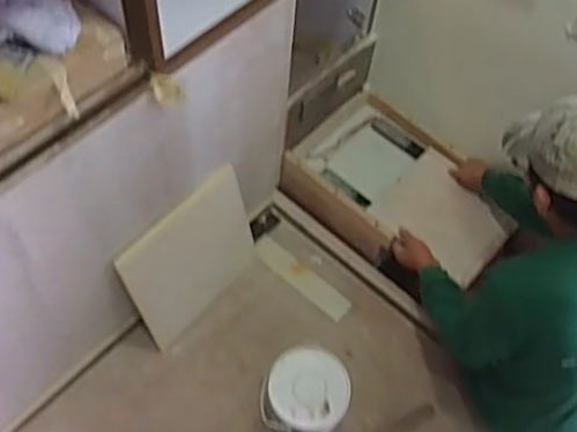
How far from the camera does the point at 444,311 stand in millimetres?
1413

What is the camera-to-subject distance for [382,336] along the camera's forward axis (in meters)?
1.646

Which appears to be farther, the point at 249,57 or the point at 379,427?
the point at 379,427

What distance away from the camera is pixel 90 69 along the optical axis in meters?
1.062

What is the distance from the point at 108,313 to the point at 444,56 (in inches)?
39.59

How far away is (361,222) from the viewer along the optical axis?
1667 millimetres

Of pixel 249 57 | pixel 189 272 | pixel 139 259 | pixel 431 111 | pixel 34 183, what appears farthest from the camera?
pixel 431 111

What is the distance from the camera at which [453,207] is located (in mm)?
1726

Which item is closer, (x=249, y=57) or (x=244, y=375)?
(x=249, y=57)

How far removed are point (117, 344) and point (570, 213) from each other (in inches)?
40.88

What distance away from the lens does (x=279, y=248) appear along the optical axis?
1788 mm

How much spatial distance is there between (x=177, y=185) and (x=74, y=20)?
1.507 feet

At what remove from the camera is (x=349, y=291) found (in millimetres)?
1715

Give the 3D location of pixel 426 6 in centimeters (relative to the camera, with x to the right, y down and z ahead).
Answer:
(32.8, -50.1, 160.0)

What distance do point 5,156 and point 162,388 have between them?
2.506 feet

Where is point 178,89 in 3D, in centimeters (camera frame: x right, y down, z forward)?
(-19.2, -22.1, 117.5)

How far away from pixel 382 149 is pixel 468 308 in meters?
0.616

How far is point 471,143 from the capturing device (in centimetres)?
170.7

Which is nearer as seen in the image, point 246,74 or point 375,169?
point 246,74

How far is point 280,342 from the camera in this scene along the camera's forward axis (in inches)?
65.73

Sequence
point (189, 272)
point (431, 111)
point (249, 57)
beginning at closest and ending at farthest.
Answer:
point (249, 57) → point (189, 272) → point (431, 111)

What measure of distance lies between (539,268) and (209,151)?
0.696 meters

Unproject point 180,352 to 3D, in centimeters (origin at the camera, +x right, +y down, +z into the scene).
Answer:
(-26.1, 33.2, 163.0)
